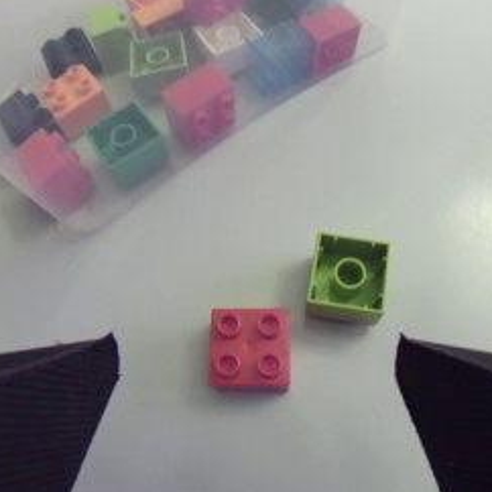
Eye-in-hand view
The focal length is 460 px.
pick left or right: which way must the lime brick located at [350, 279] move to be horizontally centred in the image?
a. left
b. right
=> a
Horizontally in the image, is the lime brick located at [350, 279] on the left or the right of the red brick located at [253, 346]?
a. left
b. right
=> b
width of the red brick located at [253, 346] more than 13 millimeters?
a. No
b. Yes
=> b
